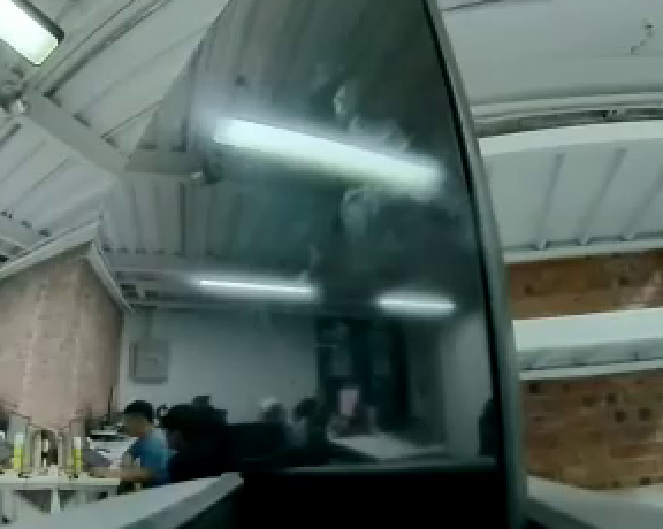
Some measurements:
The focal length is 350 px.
Estimate depth: the spot at [51, 343]. Measure in centimetres. 226.7 centimetres.
Tell me how far it is between the spot at [620, 166] and the spot at [512, 60]. Measure in centimetres. 71.8 centimetres.
distance camera the spot at [620, 166]
Measure in centimetres. 69.2 centimetres.
Work out how far the spot at [535, 155] is from the camera's viewpoint. Measure in centimetres. 71.5 centimetres.
does the spot at [127, 72] sit closer to the lens than the spot at [512, 60] does
Answer yes or no. No.
How far back from the lens is the spot at [606, 304] in centimetres? 99.4 centimetres.
Report the point-to-point distance between the spot at [606, 304] and the spot at [51, 343]. Measure in centimetres. 342.5 centimetres.
